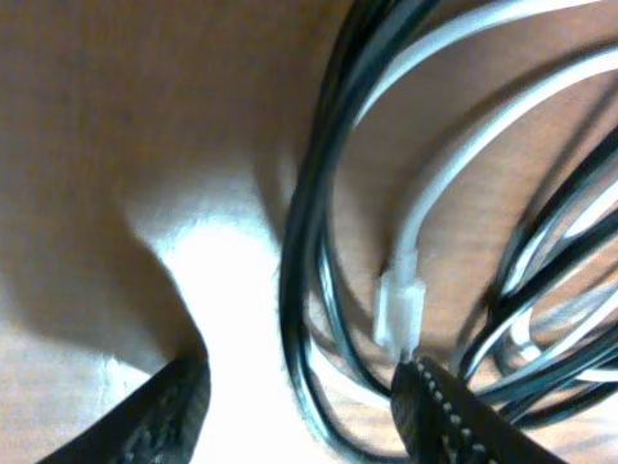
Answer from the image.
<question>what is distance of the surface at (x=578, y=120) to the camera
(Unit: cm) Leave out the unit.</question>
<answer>8.7</answer>
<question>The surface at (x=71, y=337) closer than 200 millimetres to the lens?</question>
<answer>yes</answer>
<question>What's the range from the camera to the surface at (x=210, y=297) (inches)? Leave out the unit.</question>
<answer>3.4</answer>
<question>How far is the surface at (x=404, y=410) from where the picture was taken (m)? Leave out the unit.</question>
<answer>0.092</answer>
